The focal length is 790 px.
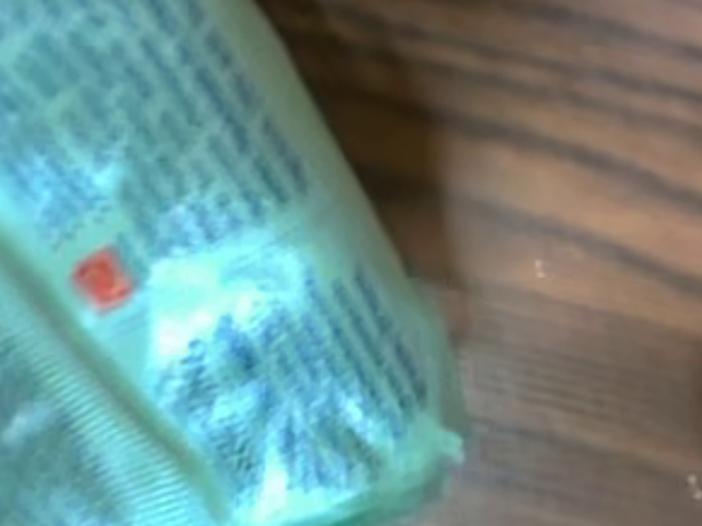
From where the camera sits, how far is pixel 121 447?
8.5 cm

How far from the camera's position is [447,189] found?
0.10m

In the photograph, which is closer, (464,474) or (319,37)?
(319,37)

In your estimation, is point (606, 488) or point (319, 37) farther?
point (606, 488)

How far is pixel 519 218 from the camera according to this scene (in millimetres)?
96

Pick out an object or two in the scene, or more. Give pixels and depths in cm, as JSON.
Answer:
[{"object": "packet", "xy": [32, 254], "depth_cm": 7.6}]

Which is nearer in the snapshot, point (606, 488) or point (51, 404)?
point (51, 404)

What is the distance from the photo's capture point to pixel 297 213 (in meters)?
0.07

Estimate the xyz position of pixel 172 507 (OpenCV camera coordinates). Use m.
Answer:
(-0.020, 0.028, 0.087)

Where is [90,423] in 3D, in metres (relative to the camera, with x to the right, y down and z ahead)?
(-0.029, 0.018, 0.084)

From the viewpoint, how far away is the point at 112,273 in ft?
0.25

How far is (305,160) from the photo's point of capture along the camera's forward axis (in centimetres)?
7.5

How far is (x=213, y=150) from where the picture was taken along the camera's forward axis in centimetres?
7.2

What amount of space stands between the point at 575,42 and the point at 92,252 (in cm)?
5.5

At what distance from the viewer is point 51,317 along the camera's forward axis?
0.08m

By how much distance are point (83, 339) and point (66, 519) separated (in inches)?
1.02

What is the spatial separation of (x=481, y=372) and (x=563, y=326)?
13 millimetres

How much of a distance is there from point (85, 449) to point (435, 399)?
39 mm
